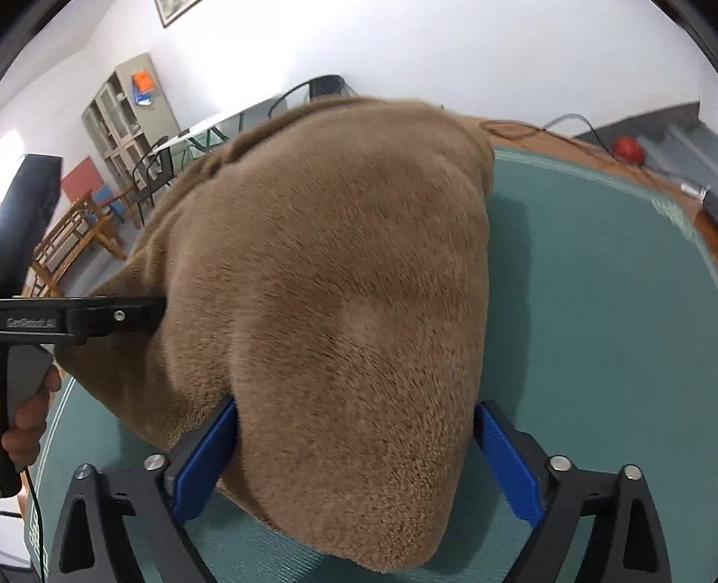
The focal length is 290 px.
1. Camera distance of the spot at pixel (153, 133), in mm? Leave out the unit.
2024
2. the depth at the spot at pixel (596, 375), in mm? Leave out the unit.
135
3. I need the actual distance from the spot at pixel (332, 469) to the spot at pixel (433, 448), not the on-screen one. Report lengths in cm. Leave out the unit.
3.3
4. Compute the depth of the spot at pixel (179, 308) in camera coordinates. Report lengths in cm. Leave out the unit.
11.0
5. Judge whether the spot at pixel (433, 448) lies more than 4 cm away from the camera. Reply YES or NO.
YES
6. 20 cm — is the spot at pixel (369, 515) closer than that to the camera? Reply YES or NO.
YES
